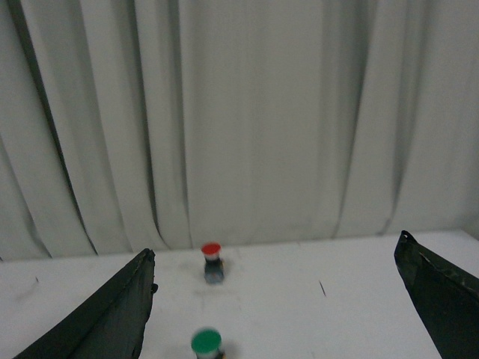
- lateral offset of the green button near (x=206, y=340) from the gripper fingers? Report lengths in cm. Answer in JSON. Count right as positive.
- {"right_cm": -4.9}
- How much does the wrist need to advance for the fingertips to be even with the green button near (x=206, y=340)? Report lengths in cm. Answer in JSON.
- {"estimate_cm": 14.3}
